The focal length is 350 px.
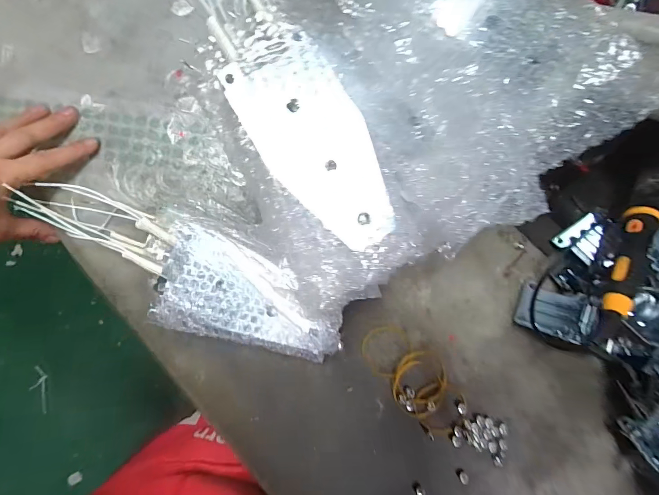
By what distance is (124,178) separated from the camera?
343 mm

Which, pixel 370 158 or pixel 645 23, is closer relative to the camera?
pixel 370 158

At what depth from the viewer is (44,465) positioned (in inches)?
41.58

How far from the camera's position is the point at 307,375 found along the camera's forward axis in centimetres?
35.3

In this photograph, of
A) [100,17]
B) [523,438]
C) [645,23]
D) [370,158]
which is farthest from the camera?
[523,438]

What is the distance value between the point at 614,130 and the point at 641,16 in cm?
9.9

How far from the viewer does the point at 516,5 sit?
0.21 meters

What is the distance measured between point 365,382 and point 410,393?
4.9 centimetres

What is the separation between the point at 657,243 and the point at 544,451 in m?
0.24

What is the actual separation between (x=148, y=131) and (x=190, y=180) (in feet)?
0.20

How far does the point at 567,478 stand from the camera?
14.75 inches

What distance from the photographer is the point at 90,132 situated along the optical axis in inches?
13.45

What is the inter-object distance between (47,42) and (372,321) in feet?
1.38

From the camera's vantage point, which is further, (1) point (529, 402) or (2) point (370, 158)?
(1) point (529, 402)

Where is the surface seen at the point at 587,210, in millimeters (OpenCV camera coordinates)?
(261, -37, 353)

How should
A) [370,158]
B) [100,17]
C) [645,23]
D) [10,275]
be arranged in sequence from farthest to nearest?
[10,275]
[100,17]
[645,23]
[370,158]

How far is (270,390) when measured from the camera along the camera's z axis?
0.35 meters

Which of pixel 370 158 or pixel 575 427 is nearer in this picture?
pixel 370 158

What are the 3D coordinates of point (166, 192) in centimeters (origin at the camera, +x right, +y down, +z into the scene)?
(-16.2, -5.4, 34.6)

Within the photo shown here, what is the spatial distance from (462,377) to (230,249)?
0.895 feet

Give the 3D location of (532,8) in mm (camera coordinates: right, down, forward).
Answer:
(121, -142, 208)

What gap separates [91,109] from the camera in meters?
0.34

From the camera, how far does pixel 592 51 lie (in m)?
0.21
